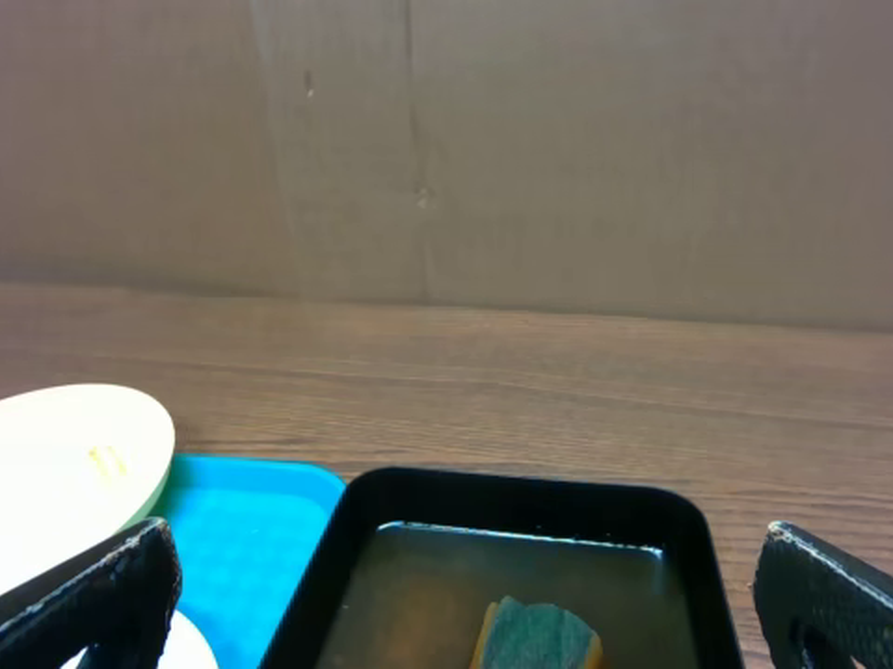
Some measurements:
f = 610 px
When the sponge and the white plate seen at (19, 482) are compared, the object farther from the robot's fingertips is the white plate.
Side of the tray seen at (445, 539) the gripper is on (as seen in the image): right
